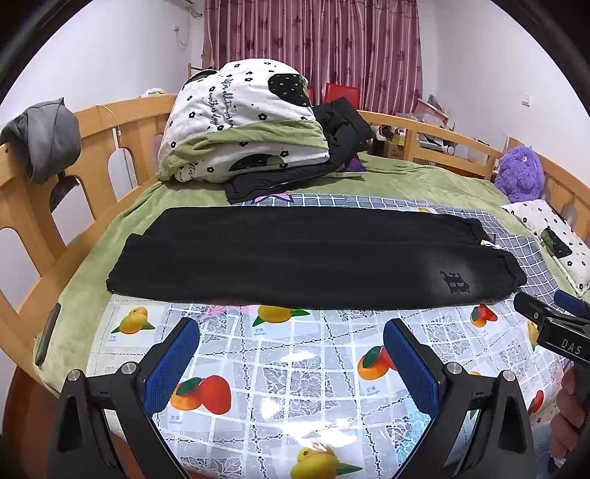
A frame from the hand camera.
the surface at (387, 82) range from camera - 174.8 centimetres.
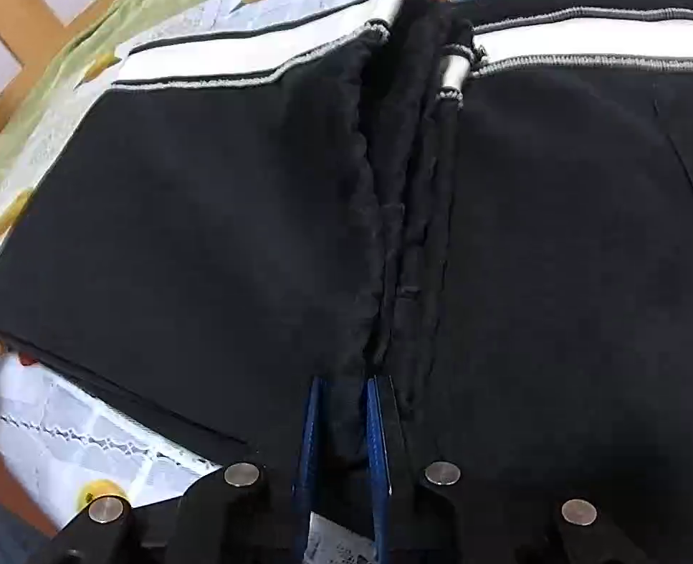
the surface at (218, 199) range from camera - 19.0 centimetres.
